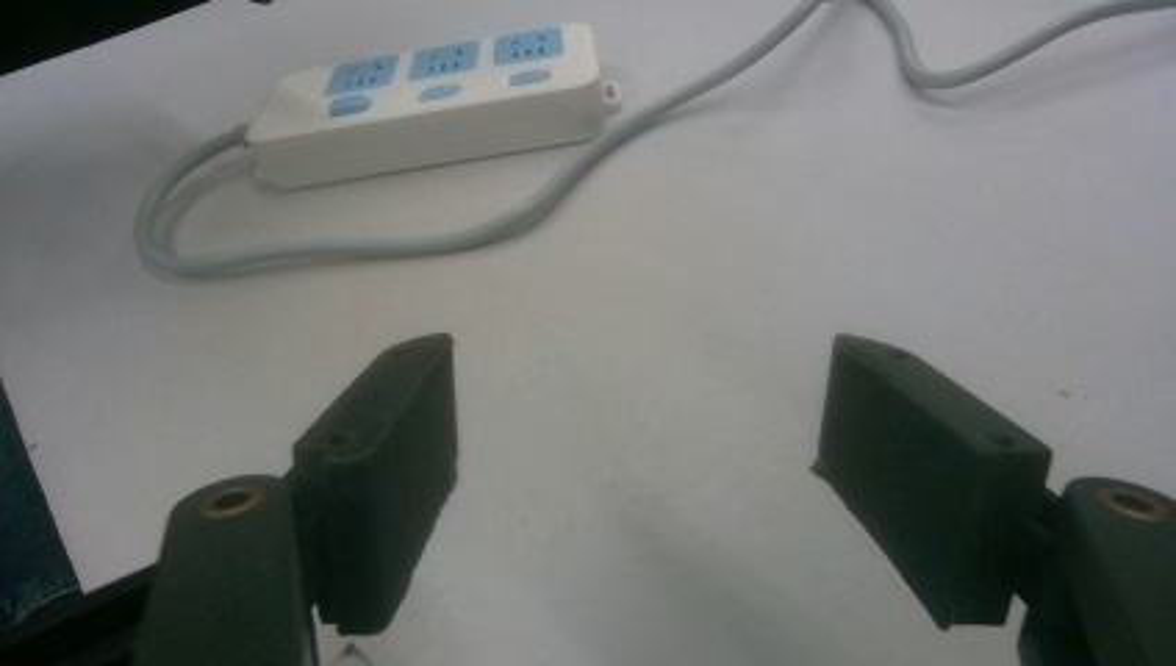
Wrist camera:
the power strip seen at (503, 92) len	16.2 cm
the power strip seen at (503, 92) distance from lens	26.2 cm
